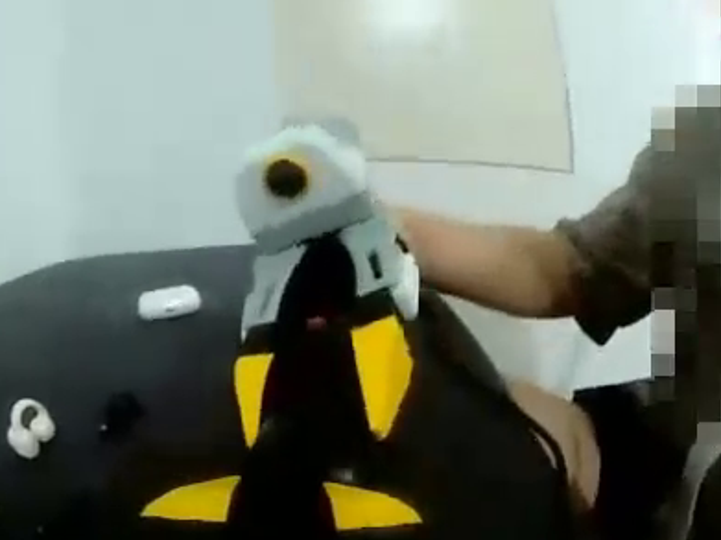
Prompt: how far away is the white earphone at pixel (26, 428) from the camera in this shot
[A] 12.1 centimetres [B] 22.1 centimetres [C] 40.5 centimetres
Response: A

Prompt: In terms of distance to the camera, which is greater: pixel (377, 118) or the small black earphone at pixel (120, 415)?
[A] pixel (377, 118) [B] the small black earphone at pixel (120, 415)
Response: A

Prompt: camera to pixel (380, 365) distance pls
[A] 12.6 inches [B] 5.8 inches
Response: B

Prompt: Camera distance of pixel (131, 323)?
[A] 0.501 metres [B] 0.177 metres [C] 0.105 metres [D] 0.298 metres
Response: D

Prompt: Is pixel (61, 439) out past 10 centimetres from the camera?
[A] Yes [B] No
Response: A

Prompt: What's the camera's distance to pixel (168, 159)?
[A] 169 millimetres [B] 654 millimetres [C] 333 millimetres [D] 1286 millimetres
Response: B

